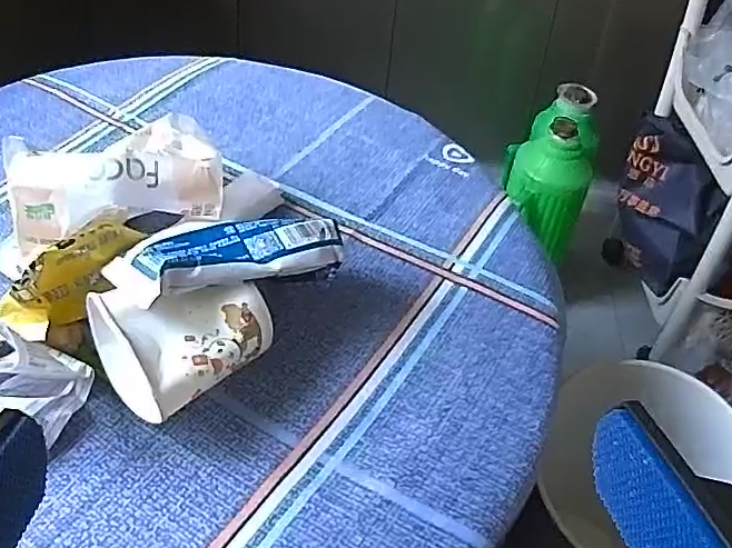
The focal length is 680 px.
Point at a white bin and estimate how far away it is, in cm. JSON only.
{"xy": [719, 428], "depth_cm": 47.7}
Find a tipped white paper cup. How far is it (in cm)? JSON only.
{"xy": [184, 346], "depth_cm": 33.1}
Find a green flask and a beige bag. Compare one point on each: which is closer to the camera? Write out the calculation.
Green flask: pixel (551, 168), depth ~ 100.6 cm
Beige bag: pixel (111, 185), depth ~ 36.7 cm
Comparison: 36.7 < 100.6
Closer to the camera: beige bag
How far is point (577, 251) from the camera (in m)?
1.303
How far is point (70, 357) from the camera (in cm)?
37.1
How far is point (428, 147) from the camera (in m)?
0.549
